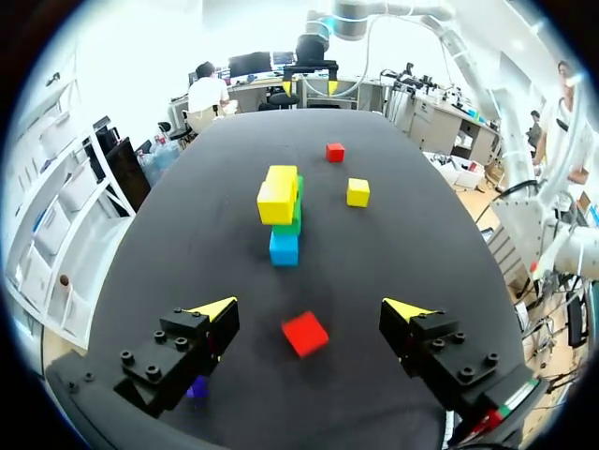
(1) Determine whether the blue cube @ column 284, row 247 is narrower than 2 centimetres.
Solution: no
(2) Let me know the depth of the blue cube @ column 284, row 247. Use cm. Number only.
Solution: 21.2
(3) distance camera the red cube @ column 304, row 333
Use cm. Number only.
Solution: 15.4
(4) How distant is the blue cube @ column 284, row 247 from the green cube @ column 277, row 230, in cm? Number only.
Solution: 2.2
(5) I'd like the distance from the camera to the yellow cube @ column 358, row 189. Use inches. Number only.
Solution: 11.0
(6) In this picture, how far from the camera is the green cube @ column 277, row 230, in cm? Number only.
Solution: 21.8
